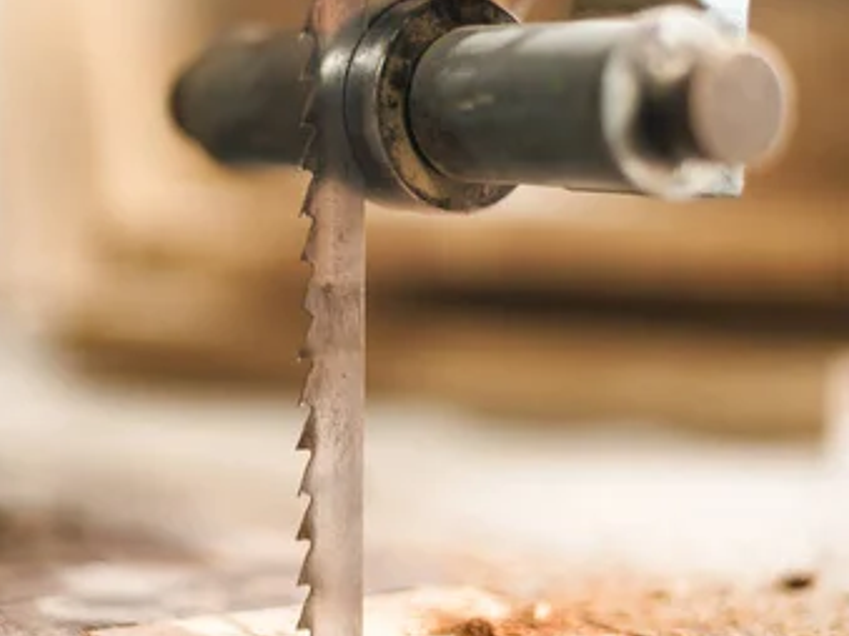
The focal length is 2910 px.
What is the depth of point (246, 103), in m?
0.685
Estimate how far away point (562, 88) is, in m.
0.580
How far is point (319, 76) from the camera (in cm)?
65.0
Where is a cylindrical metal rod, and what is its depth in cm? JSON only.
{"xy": [509, 103], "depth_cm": 59.5}
